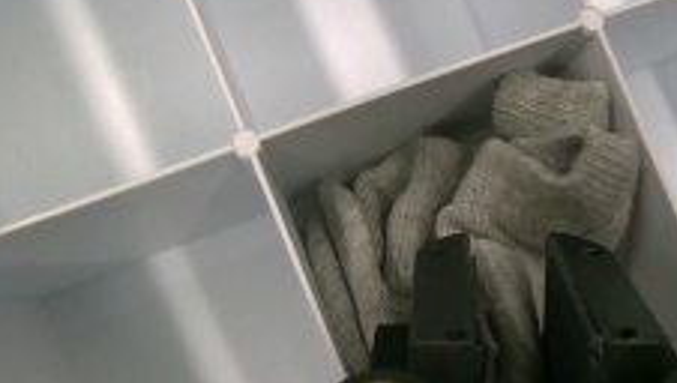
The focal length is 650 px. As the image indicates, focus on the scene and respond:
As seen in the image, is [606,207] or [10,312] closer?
[606,207]

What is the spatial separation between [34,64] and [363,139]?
9.3 cm

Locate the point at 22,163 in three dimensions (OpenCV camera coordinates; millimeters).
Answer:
(-68, -6, 158)

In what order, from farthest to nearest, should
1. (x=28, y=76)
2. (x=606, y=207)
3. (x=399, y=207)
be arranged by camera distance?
(x=28, y=76) > (x=399, y=207) > (x=606, y=207)

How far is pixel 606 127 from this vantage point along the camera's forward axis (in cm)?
9.0

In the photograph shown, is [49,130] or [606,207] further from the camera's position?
[49,130]

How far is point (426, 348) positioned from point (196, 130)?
100 mm

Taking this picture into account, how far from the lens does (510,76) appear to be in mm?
97

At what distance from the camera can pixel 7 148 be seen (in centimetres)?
15.9

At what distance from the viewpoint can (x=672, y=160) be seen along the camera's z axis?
0.153 meters

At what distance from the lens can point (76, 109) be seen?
6.27 inches

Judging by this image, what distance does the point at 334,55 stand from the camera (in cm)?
15.9

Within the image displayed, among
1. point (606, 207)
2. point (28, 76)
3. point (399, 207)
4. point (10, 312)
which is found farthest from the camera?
point (28, 76)

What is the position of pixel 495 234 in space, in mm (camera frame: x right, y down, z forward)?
(24, 7, 98)

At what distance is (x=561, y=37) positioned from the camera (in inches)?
3.60

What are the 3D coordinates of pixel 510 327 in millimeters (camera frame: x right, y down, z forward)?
(25, 20, 92)

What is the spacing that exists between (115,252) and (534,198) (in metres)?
0.084

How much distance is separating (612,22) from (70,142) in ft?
0.389

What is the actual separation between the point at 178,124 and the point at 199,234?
0.028m

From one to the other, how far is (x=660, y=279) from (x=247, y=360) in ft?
0.300

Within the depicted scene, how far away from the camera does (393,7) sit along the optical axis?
160mm

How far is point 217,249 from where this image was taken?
0.152 metres

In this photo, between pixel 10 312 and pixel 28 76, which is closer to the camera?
pixel 10 312
